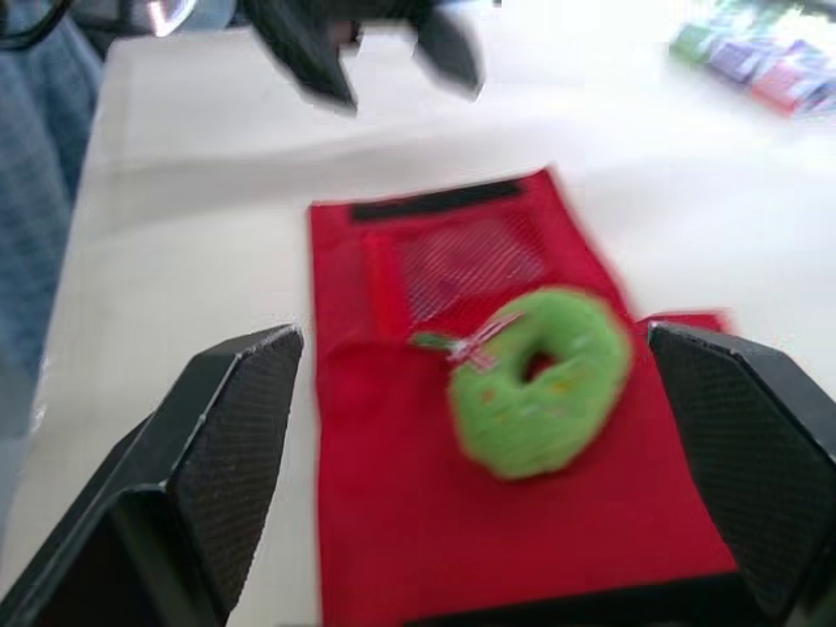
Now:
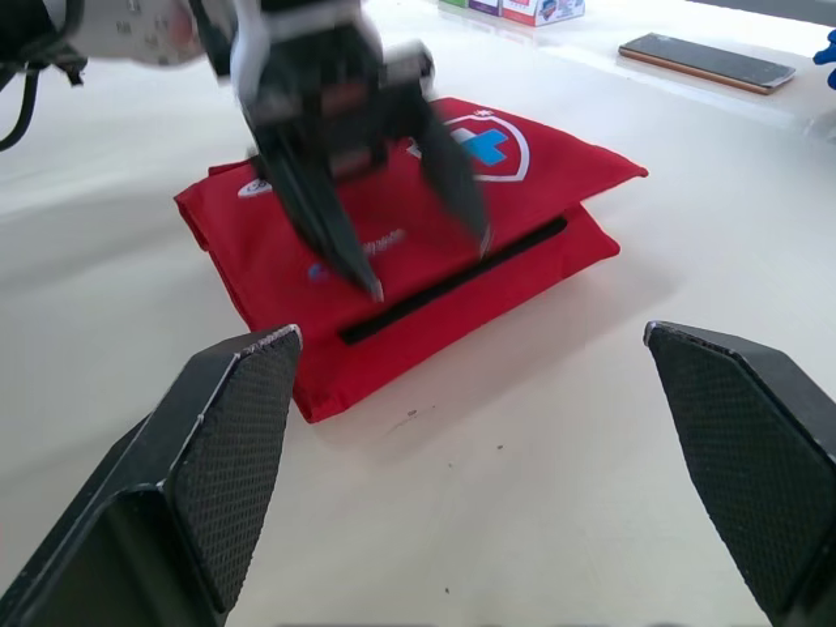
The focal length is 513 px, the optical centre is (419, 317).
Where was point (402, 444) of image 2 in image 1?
out of view
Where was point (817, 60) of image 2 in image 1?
out of view
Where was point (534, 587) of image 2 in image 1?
out of view
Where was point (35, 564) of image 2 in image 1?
on the gripper
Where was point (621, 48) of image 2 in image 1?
out of view
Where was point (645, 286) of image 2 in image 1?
out of view
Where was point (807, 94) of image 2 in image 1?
out of view
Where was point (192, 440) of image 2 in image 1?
on the gripper
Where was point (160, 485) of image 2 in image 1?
on the gripper
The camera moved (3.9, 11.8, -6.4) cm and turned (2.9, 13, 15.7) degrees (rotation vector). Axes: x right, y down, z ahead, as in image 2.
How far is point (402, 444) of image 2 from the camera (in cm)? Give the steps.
Match in image 1: out of view, so can't triangulate
Depth ≈ 20.1 cm
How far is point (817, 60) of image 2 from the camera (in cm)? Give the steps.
Match in image 1: out of view, so can't triangulate
Depth ≈ 38.8 cm
